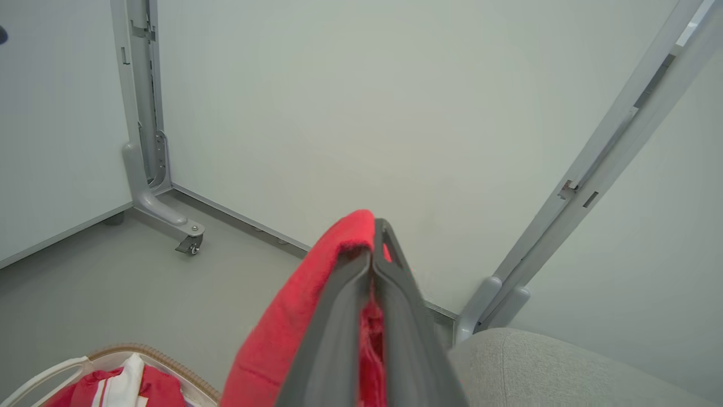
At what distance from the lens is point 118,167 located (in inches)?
26.35

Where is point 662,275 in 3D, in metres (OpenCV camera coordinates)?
(0.614, 0.150, 0.535)

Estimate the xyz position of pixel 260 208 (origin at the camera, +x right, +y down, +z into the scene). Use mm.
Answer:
(-286, 20, 789)

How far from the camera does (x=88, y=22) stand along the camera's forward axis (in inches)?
19.40

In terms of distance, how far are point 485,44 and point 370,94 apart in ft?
0.732

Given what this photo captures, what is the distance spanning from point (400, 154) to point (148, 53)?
67.0 centimetres

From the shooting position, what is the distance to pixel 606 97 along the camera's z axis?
0.454 metres

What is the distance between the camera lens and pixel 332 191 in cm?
69.2

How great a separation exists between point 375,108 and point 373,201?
0.214 meters

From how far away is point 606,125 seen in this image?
471 mm

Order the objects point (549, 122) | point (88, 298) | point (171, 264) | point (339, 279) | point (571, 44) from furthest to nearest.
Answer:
point (171, 264), point (88, 298), point (549, 122), point (571, 44), point (339, 279)

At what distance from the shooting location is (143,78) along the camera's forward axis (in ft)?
2.215

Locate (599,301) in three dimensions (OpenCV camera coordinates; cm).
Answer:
(53.0, 22.1, 60.0)

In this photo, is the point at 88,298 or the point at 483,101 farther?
the point at 88,298

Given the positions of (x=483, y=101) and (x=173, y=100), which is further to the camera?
(x=173, y=100)

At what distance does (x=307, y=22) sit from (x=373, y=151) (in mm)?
289

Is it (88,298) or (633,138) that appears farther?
(88,298)

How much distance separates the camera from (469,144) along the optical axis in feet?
1.809

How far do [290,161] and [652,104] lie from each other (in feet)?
2.331

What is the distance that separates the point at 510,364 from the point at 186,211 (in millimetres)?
948

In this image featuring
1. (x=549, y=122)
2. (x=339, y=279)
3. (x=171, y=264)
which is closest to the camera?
(x=339, y=279)

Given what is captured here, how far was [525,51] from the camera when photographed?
1.514 feet

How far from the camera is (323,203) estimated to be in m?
0.715
